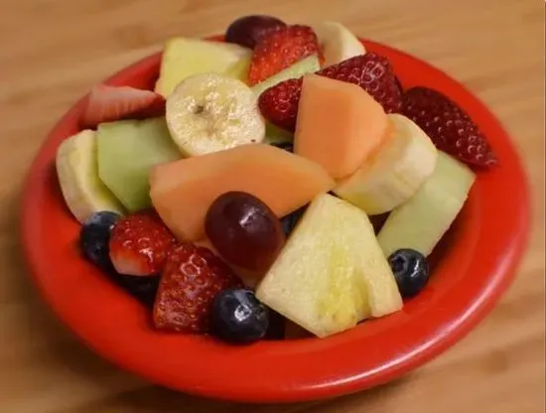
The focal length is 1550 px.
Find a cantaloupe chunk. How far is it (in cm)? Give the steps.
Pixel: (233, 174)
Opposite edges: (150, 196), (327, 172)
Apparent size = √((327 - 150)² + (196 - 172)²) = 179 px
Real size ≈ 5.4 cm
Distance = focal length · real size / apparent size = 1550 · 5.4 / 179 = 46.8 cm
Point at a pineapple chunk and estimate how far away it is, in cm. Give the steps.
Pixel: (331, 271)
Opposite edges: (309, 331), (353, 206)
Apparent size = √((353 - 309)² + (331 - 206)²) = 133 px
Real size ≈ 3.9 cm
Distance = focal length · real size / apparent size = 1550 · 3.9 / 133 = 45.5 cm
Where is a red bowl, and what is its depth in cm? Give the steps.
Pixel: (292, 358)
Opposite edges: (46, 299), (518, 259)
Apparent size = √((518 - 46)² + (299 - 259)²) = 474 px
Real size ≈ 14.1 cm
Distance = focal length · real size / apparent size = 1550 · 14.1 / 474 = 46.1 cm
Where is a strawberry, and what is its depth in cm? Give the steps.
Pixel: (343, 70)
Opposite edges: (259, 105), (393, 73)
Apparent size = √((393 - 259)² + (105 - 73)²) = 138 px
Real size ≈ 4.4 cm
Distance = focal length · real size / apparent size = 1550 · 4.4 / 138 = 49.4 cm
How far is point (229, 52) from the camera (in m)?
0.54
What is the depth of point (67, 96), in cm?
60.7
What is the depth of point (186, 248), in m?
0.47
